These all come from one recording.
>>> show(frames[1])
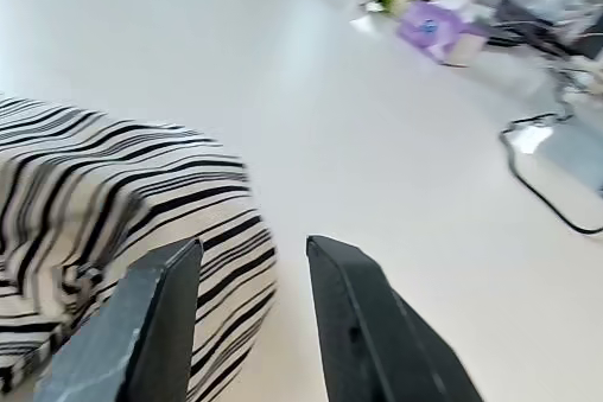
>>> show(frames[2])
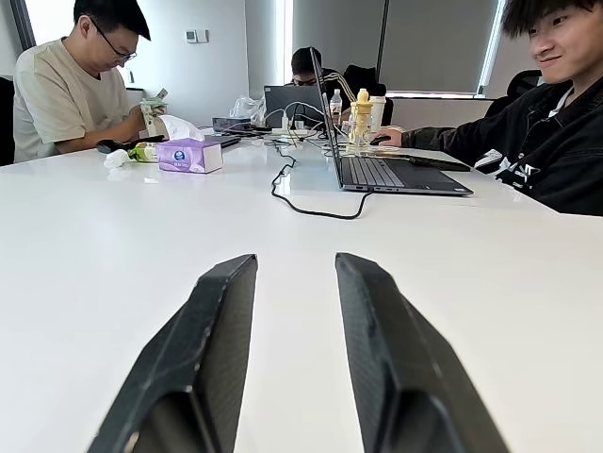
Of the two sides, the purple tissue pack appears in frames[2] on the left.
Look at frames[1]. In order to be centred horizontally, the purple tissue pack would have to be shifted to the left.
